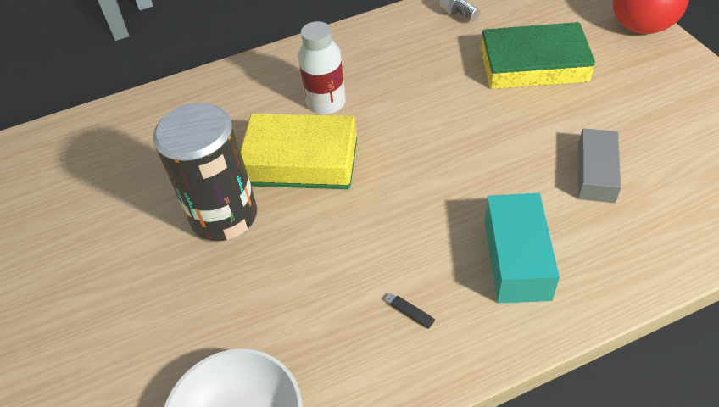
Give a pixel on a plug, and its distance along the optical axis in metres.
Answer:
(410, 310), 0.565 metres

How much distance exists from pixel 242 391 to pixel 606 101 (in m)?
0.475

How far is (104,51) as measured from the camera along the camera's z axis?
2.184 m

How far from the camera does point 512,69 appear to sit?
711 millimetres

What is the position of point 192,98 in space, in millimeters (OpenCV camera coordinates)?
(-190, -119, 758)

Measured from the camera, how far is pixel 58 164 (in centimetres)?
70.7

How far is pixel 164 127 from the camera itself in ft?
1.820

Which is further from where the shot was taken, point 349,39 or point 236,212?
point 349,39

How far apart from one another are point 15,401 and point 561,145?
548 millimetres

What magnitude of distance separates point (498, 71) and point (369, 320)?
31.4 cm

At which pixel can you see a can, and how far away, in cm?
[206, 170], 55.0 cm

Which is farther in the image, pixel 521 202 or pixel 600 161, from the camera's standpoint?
pixel 600 161

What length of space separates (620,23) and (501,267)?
0.408 meters

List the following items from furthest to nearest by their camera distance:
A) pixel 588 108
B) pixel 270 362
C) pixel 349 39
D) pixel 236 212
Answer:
pixel 349 39 > pixel 588 108 > pixel 236 212 > pixel 270 362

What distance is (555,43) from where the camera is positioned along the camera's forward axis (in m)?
0.731

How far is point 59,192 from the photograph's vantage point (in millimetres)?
682

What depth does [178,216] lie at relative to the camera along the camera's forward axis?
2.139ft

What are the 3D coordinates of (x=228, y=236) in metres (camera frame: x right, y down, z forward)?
(-0.122, 0.030, 0.620)

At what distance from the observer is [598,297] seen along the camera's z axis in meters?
0.566
